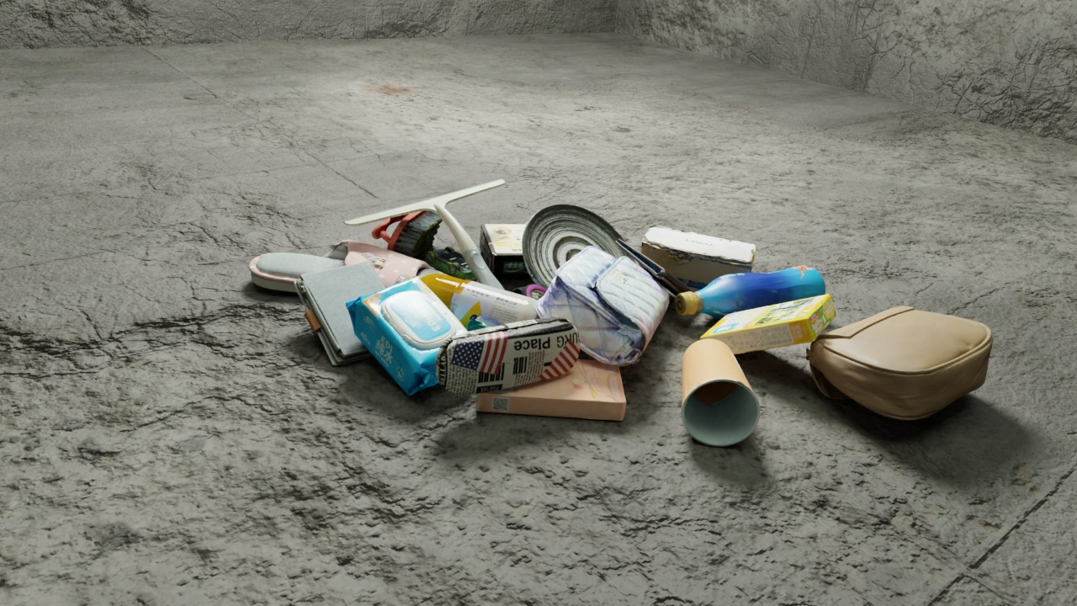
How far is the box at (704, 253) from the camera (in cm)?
115.7
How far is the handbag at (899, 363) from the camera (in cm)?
89.0
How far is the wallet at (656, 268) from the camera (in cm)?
105.2
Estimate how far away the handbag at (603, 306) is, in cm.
93.0
